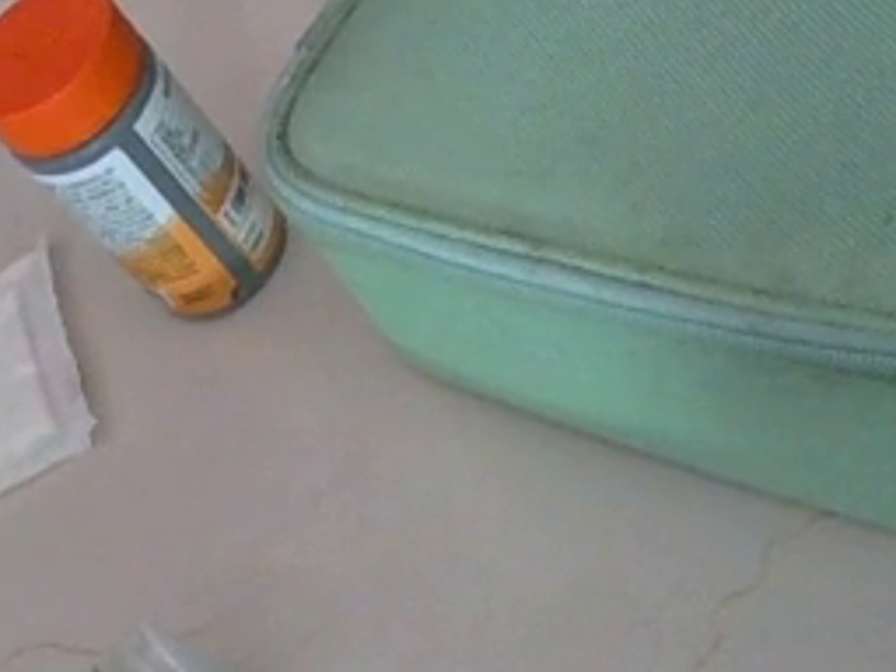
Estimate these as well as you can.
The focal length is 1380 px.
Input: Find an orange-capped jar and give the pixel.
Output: (120, 148)
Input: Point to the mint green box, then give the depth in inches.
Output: (883, 92), 10.8 inches
